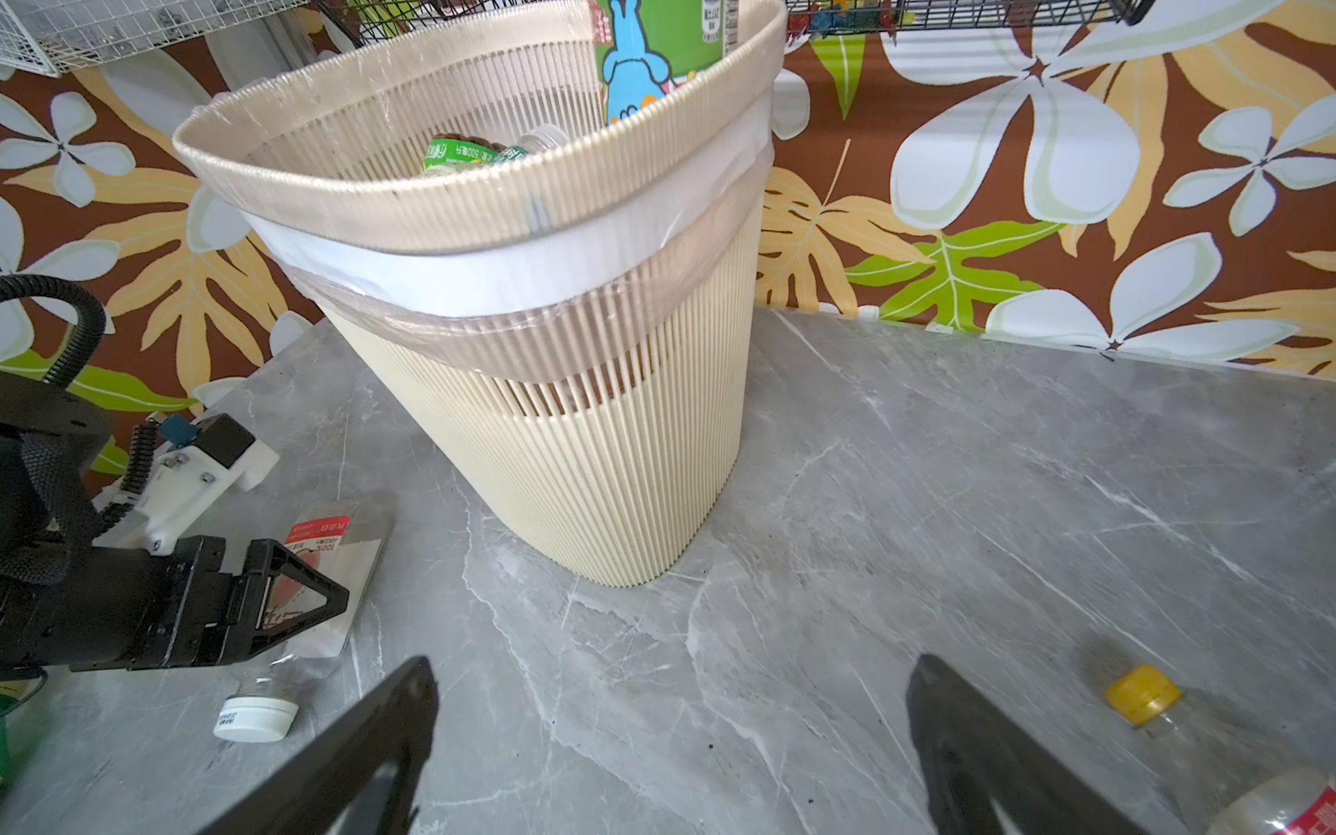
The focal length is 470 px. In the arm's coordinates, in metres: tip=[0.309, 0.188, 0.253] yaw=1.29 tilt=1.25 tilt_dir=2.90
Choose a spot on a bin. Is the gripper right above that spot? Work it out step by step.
Bin: pixel (536, 291)
Where the gripper would land: below the picture
Gap right in the picture ~ -0.041 m
Gap up in the picture ~ 0.108 m
Picture right, in the arm's axes = (cos(yaw), sin(yaw)) = (cos(1.29), sin(1.29)) = (0.277, 0.961)
Picture up, in the arm's axes = (-sin(yaw), cos(yaw)) = (-0.961, 0.277)
Move = gap right * picture right + gap up * picture up = -0.041 * (0.277, 0.961) + 0.108 * (-0.961, 0.277) = (-0.115, -0.009) m
Goal = tip + move = (0.309, 0.188) + (-0.115, -0.009) = (0.194, 0.179) m
Length of the move = sqrt((-0.115)**2 + (-0.009)**2) = 0.115 m
Lined up (within 0.02 m)? 0.115 >= 0.02, so no
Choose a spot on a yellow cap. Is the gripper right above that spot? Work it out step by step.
Yellow cap: pixel (1143, 694)
Where the gripper would land: below the picture
Gap right in the picture ~ 0.228 m
Gap up in the picture ~ 0.049 m
Picture right, in the arm's axes = (cos(yaw), sin(yaw)) = (cos(1.29), sin(1.29)) = (0.277, 0.961)
Picture up, in the arm's axes = (-sin(yaw), cos(yaw)) = (-0.961, 0.277)
Move = gap right * picture right + gap up * picture up = 0.228 * (0.277, 0.961) + 0.049 * (-0.961, 0.277) = (0.016, 0.233) m
Goal = tip + move = (0.309, 0.188) + (0.016, 0.233) = (0.325, 0.421) m
Length of the move = sqrt(0.016**2 + 0.233**2) = 0.234 m
Lined up (within 0.02 m)? 0.234 >= 0.02, so no
